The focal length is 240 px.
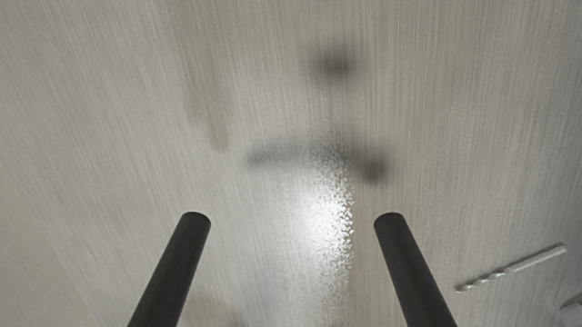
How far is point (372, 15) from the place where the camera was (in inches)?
4.18

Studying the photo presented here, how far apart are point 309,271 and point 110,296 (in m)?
0.187

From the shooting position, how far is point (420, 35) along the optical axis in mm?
106

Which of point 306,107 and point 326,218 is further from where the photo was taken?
point 326,218

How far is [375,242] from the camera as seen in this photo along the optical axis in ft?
0.486

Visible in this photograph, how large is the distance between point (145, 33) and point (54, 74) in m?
0.070

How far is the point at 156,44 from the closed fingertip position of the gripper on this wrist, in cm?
11.7

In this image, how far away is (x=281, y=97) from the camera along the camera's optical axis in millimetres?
126

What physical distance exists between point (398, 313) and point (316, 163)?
0.125 meters

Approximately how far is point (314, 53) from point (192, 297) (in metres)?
0.205

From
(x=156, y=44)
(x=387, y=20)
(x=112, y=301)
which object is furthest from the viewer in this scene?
(x=112, y=301)

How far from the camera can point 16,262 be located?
1719mm

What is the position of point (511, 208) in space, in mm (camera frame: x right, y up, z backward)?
(118, -24, -127)

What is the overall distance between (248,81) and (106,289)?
0.226 m

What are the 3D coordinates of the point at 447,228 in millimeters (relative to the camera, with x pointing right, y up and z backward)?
(91, -38, -137)

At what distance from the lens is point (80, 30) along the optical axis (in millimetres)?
130

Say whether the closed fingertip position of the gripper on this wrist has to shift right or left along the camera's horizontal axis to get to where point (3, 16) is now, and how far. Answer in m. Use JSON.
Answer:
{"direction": "left", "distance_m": 0.164}

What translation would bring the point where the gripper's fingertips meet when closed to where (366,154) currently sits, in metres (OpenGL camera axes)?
(0.041, 0.032, -0.018)

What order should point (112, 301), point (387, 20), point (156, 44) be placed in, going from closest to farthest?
point (387, 20), point (156, 44), point (112, 301)

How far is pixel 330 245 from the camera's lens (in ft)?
0.507

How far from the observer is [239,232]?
0.163 meters

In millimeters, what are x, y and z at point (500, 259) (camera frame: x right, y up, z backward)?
(122, -56, -138)

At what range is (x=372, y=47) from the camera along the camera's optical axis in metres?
0.111

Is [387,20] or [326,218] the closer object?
[387,20]

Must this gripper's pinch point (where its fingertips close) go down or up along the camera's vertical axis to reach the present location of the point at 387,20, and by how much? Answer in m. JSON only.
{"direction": "up", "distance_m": 0.092}

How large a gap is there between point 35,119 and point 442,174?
254mm

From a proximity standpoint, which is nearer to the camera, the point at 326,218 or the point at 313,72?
the point at 313,72
